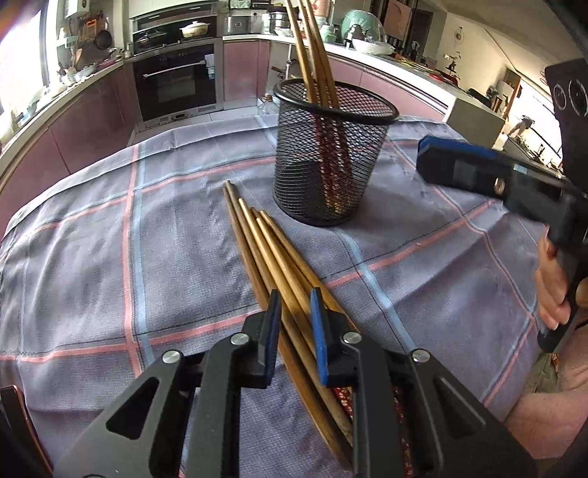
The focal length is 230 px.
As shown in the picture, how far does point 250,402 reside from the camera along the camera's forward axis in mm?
100

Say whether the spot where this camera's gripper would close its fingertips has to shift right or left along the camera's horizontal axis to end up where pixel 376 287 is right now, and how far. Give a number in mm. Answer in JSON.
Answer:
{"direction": "right", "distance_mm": 58}

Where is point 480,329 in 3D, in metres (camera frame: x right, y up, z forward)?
(0.159, -0.079, 0.134)

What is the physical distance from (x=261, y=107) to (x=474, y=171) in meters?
1.69

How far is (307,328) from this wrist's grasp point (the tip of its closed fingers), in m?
0.02

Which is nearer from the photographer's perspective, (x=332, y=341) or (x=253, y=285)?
(x=332, y=341)

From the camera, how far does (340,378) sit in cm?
6.5

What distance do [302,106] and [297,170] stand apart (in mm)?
50

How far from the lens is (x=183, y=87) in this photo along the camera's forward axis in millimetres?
1538

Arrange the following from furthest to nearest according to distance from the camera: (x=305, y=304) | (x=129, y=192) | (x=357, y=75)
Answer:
(x=357, y=75)
(x=129, y=192)
(x=305, y=304)

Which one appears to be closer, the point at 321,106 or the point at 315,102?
the point at 321,106

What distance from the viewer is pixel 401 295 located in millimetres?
152

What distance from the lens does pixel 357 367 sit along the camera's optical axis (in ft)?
0.21

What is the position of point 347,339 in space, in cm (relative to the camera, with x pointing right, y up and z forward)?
(1.9, -3.8, 7.8)

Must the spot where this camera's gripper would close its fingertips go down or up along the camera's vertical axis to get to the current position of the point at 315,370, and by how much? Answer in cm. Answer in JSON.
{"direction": "down", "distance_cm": 3.9}

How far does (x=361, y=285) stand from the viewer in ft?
0.51

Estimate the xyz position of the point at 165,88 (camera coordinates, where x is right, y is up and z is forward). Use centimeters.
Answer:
(-117.3, 134.4, 145.3)

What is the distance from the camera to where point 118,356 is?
97 millimetres

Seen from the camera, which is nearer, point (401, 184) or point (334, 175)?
point (334, 175)

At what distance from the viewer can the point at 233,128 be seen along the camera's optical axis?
0.26 metres

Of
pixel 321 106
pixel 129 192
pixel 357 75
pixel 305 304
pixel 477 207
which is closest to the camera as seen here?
pixel 321 106

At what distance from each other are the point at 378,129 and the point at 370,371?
0.421 ft

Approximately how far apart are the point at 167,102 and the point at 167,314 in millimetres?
2246

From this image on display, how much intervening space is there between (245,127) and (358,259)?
22.1 cm

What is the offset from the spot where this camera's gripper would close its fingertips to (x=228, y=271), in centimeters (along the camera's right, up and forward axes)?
(-4.7, 1.2, 2.0)

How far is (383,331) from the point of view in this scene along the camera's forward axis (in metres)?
0.14

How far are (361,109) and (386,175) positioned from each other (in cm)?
9.7
